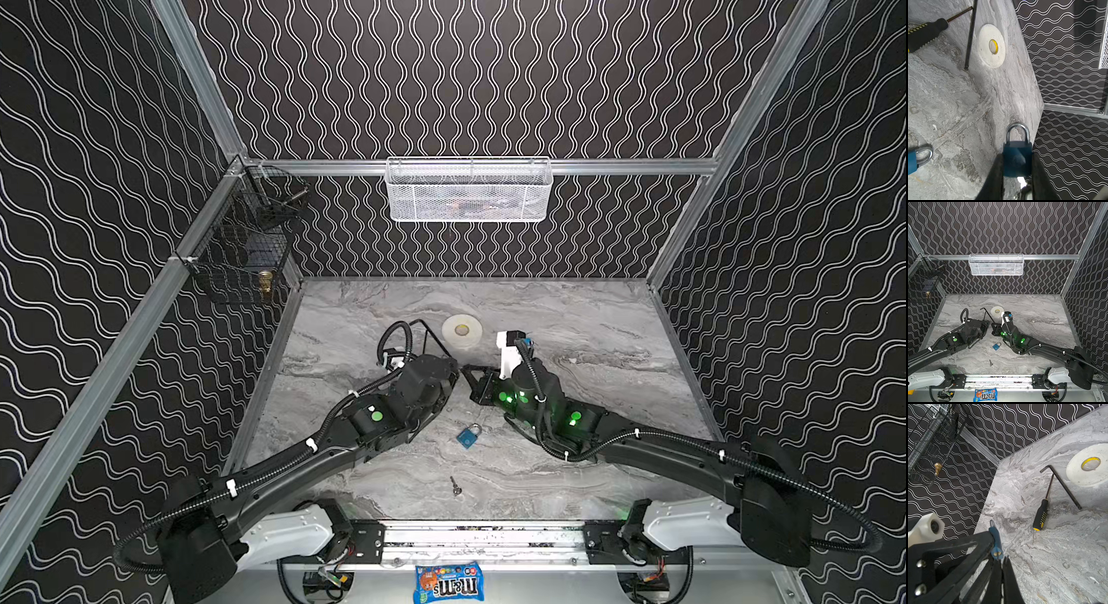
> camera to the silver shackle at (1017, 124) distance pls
The depth is 9.5 cm.
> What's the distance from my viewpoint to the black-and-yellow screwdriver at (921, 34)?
About 19.3 cm.
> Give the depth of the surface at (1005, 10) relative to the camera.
Roughly 38.8 cm from the viewpoint.
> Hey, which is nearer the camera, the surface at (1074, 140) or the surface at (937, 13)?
The surface at (937, 13) is closest.
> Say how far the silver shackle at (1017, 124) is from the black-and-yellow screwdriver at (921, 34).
About 21.6 cm, straight-line.
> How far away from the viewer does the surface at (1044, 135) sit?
It's about 78.4 cm away.
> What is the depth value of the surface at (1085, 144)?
63.5 cm or so.
